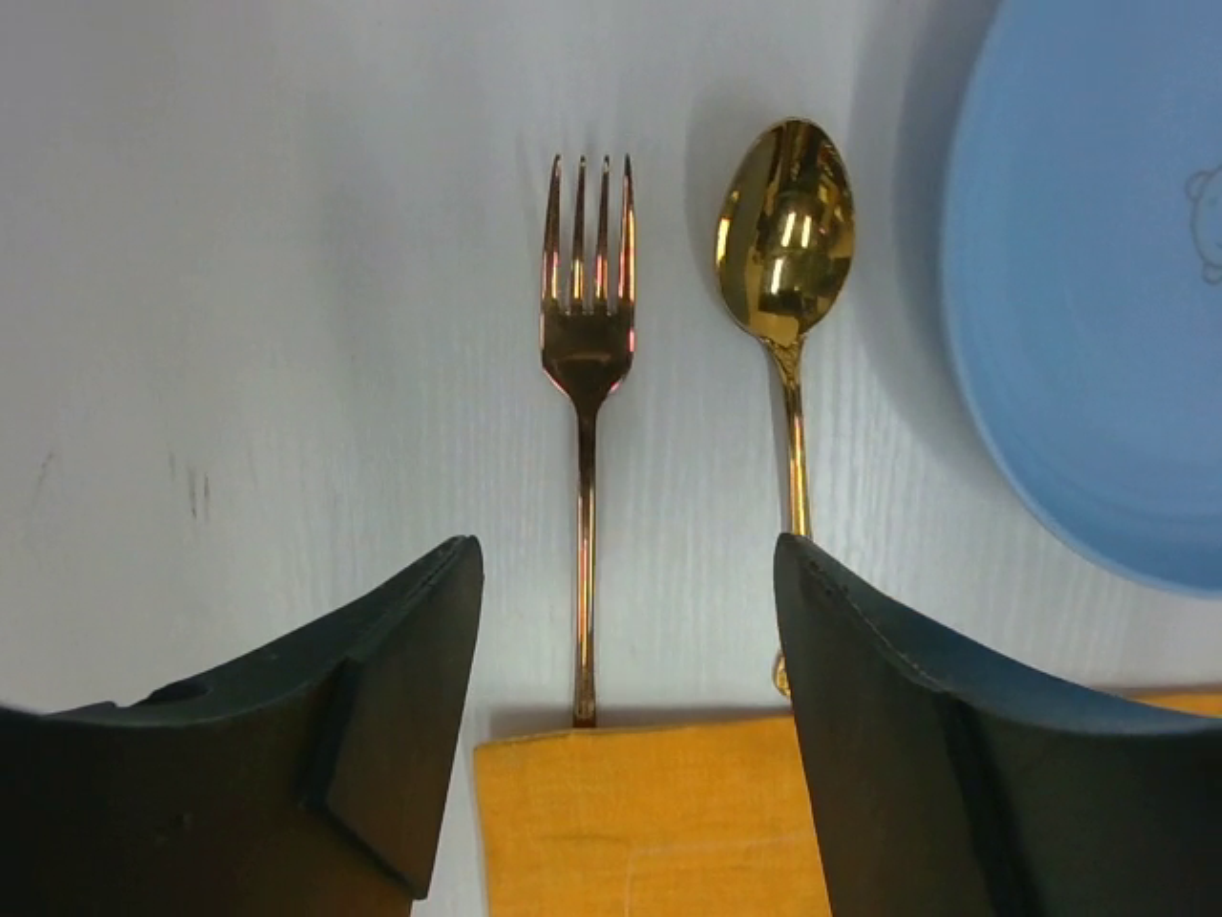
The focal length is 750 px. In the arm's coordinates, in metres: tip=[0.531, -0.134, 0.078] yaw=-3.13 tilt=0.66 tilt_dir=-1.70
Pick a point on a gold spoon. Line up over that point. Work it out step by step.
Gold spoon: at (787, 211)
Going straight down, the gripper lands at: (607, 490)
Error right in the picture: about 0.040 m
Error up in the picture: about 0.069 m
Picture right, in the arm's axes = (cos(yaw), sin(yaw)) = (cos(-3.13), sin(-3.13)) = (-1.000, -0.012)
Picture up, in the arm's axes = (-sin(yaw), cos(yaw)) = (0.012, -1.000)
Move = error right * picture right + error up * picture up = 0.040 * (-1.000, -0.012) + 0.069 * (0.012, -1.000) = (-0.039, -0.069) m
Target = tip + move = (0.531, -0.134) + (-0.039, -0.069) = (0.492, -0.203) m
Length of the move = sqrt((-0.039)^2 + (-0.069)^2) = 0.079 m
Already lined up (within 0.02 m)? 0.079 >= 0.02, so no
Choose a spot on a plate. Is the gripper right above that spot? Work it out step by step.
Plate: at (1083, 180)
Going straight down, the gripper lands at: (607, 490)
Error right in the picture: about 0.119 m
Error up in the picture: about 0.078 m
Picture right, in the arm's axes = (cos(yaw), sin(yaw)) = (cos(-3.13), sin(-3.13)) = (-1.000, -0.012)
Picture up, in the arm's axes = (-sin(yaw), cos(yaw)) = (0.012, -1.000)
Move = error right * picture right + error up * picture up = 0.119 * (-1.000, -0.012) + 0.078 * (0.012, -1.000) = (-0.118, -0.079) m
Target = tip + move = (0.531, -0.134) + (-0.118, -0.079) = (0.413, -0.213) m
Length of the move = sqrt((-0.118)^2 + (-0.079)^2) = 0.142 m
Lined up (within 0.02 m)? 0.142 >= 0.02, so no
